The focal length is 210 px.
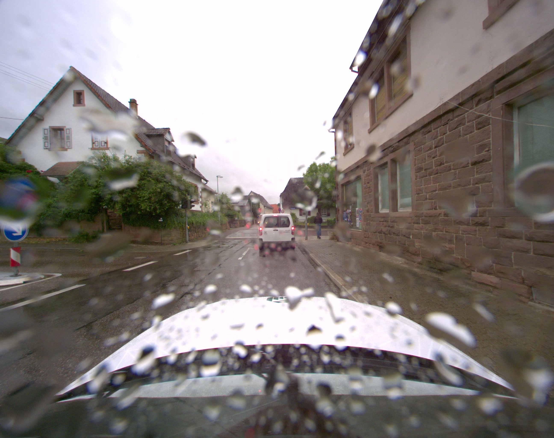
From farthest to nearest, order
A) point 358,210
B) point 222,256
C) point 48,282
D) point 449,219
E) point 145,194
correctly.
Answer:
1. point 145,194
2. point 358,210
3. point 222,256
4. point 48,282
5. point 449,219

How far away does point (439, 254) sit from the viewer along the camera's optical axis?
4.57 m

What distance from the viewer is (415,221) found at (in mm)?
5287

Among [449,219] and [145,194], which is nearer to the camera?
[449,219]

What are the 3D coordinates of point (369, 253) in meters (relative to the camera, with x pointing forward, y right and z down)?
(7.58, 3.24, 1.29)

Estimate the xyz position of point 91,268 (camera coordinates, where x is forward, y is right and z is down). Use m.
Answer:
(6.59, -6.01, 1.58)

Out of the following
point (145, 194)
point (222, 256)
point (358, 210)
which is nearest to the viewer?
point (222, 256)

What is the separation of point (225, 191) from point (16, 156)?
1337 inches

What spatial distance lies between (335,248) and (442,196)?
510 centimetres

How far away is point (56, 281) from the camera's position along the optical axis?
18.7ft

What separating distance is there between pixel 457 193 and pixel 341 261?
344 cm

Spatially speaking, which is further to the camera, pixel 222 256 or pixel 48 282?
pixel 222 256

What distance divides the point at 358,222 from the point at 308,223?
64.1ft

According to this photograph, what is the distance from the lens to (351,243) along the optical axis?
9920 millimetres

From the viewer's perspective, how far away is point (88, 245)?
1121 centimetres

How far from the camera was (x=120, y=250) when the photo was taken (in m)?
10.8

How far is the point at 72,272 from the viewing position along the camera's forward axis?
6.14 metres

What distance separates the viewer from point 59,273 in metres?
6.06

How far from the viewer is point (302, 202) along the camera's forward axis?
1460cm

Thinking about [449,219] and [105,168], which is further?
[105,168]

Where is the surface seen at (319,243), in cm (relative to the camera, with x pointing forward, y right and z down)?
(1121, 207, 140)

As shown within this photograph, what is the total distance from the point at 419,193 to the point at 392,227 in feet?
4.89

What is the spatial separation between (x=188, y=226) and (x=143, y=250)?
3565 mm
